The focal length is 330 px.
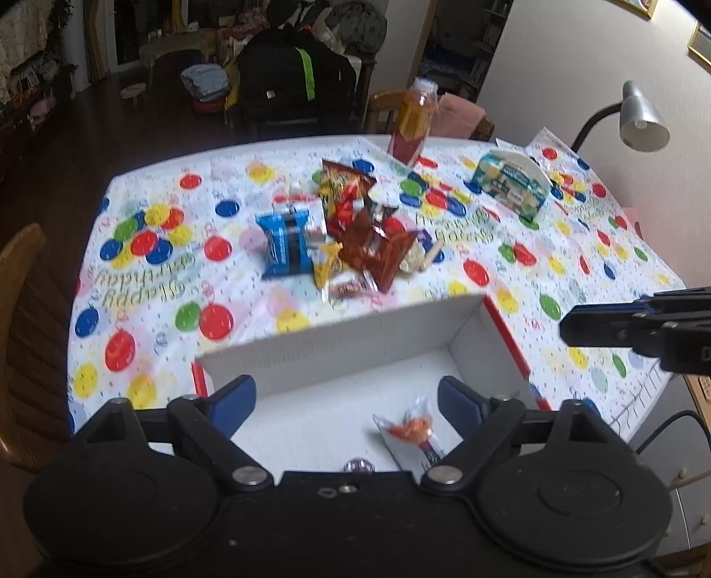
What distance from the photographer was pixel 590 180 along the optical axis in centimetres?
70.0

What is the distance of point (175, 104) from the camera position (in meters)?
2.140

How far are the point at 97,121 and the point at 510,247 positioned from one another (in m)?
3.226

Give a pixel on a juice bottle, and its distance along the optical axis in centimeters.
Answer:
[413,120], 53.8 centimeters

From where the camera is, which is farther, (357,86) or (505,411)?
(357,86)

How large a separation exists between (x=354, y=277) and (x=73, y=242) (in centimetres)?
163.6

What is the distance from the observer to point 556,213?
0.620m

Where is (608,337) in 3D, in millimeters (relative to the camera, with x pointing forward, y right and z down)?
(127, 128, 17)

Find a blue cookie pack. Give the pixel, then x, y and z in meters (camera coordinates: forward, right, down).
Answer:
(287, 242), at (0.389, -0.074, -0.071)

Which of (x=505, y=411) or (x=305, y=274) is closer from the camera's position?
(x=505, y=411)

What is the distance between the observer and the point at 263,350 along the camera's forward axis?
9.97 inches

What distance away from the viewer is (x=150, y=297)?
0.357 metres

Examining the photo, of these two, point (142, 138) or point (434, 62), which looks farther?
point (434, 62)

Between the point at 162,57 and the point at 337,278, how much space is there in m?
3.304

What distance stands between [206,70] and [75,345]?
8.249 ft

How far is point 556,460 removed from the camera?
5.7 centimetres

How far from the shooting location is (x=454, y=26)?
2.925 meters

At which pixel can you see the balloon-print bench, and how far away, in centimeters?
(578, 267), 54.1 centimeters

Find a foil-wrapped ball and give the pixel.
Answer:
(359,466)

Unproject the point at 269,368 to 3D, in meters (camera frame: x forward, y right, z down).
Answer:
(0.278, -0.070, 0.057)

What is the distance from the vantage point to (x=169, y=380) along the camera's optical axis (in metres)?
0.308

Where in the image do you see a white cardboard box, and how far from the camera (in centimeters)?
[338,351], 30.2 centimeters

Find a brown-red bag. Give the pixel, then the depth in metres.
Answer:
(378, 254), 0.417 metres
